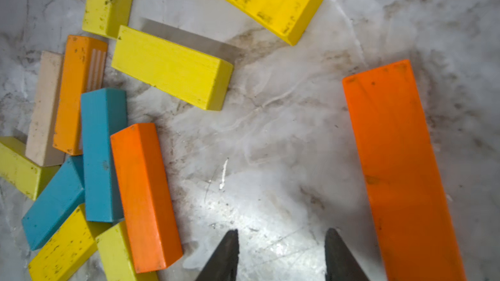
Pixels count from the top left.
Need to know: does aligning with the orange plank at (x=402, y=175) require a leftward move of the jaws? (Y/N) N
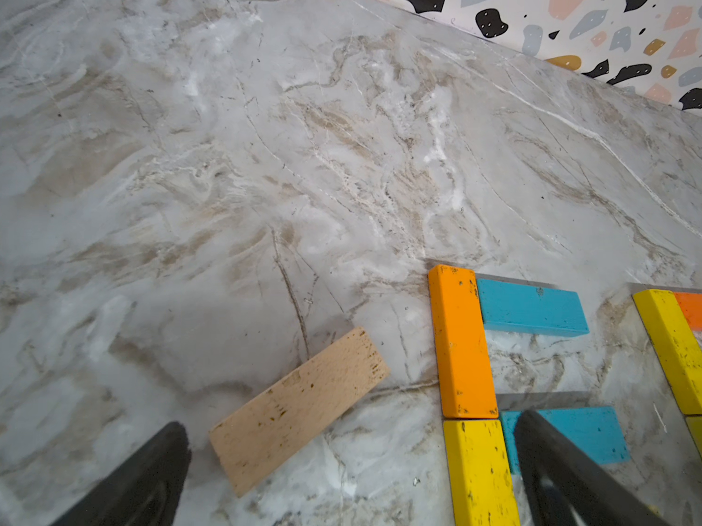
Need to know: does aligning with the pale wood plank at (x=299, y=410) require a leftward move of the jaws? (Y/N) Y
